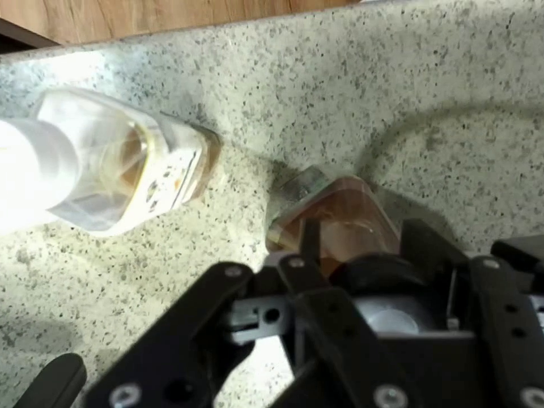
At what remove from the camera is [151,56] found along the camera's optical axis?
0.339m

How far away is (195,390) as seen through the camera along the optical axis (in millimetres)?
84

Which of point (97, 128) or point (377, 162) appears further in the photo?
point (377, 162)

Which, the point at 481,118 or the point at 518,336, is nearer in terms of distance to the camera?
the point at 518,336

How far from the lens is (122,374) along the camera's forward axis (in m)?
0.085

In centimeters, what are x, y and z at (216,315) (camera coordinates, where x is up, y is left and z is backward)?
(-2.8, 1.4, -10.3)

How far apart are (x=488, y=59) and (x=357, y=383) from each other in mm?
333

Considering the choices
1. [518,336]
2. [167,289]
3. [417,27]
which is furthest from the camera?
[167,289]

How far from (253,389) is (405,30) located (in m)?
0.330

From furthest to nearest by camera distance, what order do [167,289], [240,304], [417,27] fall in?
[167,289]
[417,27]
[240,304]

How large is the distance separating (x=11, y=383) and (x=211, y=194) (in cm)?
24.7

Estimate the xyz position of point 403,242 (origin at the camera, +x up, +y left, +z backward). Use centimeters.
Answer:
(-1.6, -5.4, -16.9)

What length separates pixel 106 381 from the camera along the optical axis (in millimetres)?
83

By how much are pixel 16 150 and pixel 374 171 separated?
26.6 cm

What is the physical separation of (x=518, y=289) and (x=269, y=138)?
0.257 meters

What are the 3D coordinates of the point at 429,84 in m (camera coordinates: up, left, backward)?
(0.097, -0.127, -0.330)

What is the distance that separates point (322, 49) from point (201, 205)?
0.529 feet

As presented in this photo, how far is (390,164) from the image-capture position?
1.114ft

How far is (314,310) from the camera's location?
0.097 m

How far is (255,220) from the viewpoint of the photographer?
0.350m

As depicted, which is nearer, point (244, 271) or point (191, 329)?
point (191, 329)

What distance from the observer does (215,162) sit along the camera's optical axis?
32.6cm

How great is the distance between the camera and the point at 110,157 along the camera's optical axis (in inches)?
6.69
